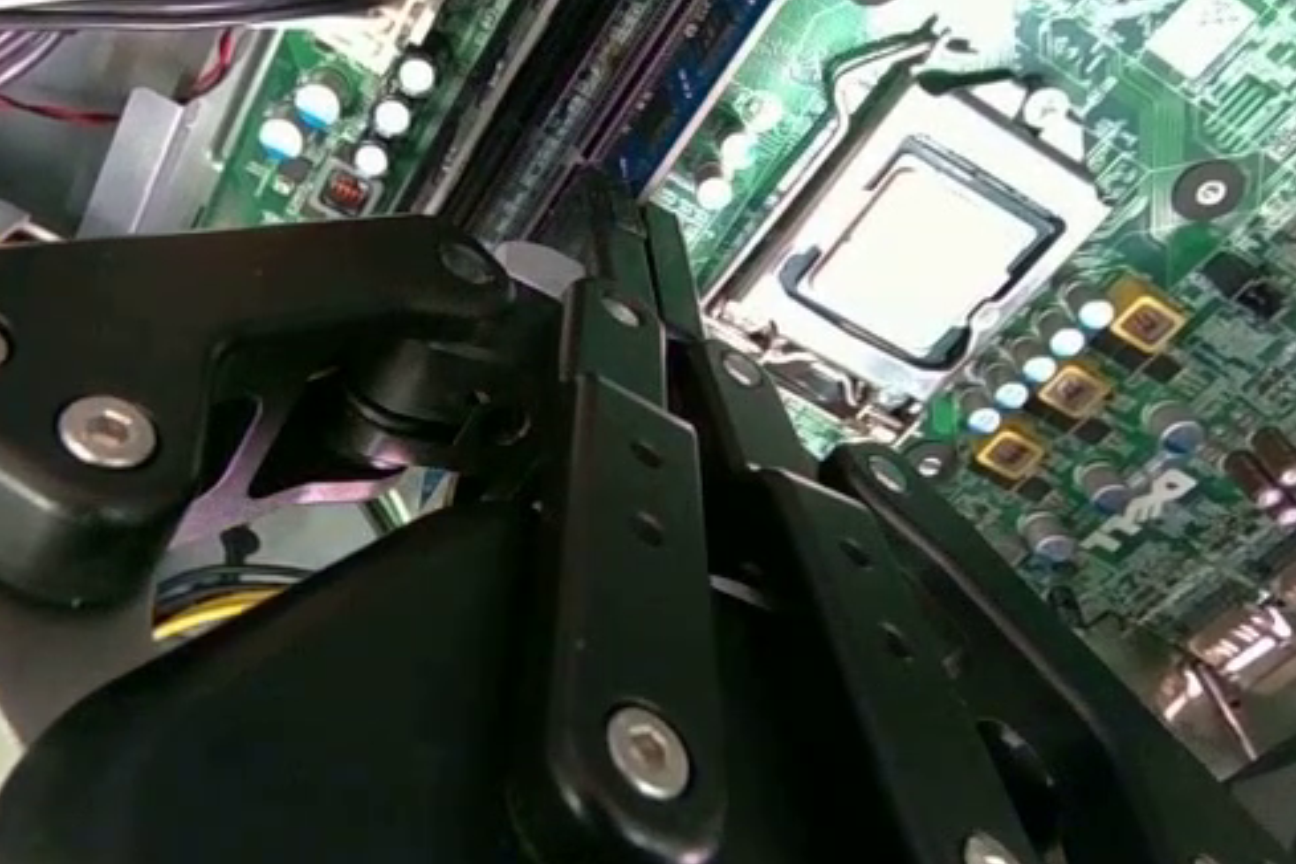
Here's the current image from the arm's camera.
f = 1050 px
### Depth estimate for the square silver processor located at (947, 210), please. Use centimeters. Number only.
18.7

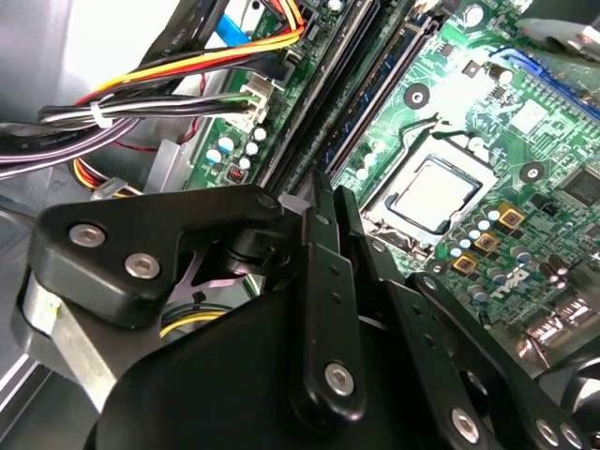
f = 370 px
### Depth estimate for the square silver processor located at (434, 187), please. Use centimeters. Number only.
19.5

